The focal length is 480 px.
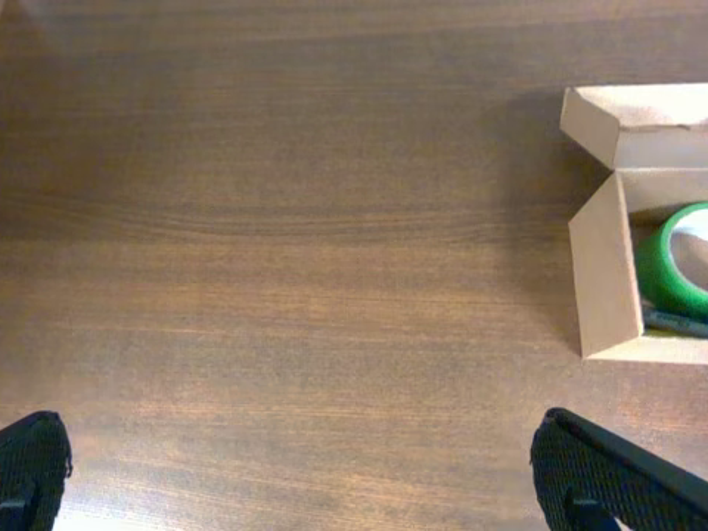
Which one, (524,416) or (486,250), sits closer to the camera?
(524,416)

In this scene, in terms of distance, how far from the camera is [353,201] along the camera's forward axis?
510mm

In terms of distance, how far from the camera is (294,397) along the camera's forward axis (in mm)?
445

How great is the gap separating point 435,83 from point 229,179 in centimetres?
25.8

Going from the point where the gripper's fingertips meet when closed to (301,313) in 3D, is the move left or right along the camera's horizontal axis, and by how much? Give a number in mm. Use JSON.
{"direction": "left", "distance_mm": 43}

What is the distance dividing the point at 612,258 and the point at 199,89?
1.579 ft

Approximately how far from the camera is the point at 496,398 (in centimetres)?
43.6

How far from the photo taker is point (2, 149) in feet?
1.856

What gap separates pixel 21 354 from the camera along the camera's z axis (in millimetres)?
474

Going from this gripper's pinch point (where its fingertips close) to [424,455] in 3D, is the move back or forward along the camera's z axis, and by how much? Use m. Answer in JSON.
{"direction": "forward", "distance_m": 0.329}

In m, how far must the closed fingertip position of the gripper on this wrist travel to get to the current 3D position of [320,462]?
0.360

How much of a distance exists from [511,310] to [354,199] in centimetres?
19.0

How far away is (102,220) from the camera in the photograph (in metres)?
0.522

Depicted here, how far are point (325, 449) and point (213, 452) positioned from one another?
0.343 feet

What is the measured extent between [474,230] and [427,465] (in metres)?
0.227

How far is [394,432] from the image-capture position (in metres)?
0.431

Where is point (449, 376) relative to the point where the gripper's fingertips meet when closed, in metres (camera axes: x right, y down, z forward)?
(0.095, 0.067, 0.350)

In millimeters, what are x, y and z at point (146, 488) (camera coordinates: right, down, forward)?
(-192, 207, 424)

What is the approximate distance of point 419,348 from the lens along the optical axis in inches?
17.90

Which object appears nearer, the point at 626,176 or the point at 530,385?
the point at 626,176

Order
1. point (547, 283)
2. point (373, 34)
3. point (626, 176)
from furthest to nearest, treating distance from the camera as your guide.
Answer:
point (373, 34), point (547, 283), point (626, 176)

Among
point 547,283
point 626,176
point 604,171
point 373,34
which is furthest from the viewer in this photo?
point 373,34

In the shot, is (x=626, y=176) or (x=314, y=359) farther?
(x=314, y=359)

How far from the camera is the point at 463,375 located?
44.4 cm

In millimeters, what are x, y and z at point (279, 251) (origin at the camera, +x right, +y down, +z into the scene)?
(-78, -15, 496)

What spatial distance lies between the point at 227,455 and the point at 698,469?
15.54 inches

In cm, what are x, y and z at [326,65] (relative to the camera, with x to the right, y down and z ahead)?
(-3.4, -24.0, 57.4)
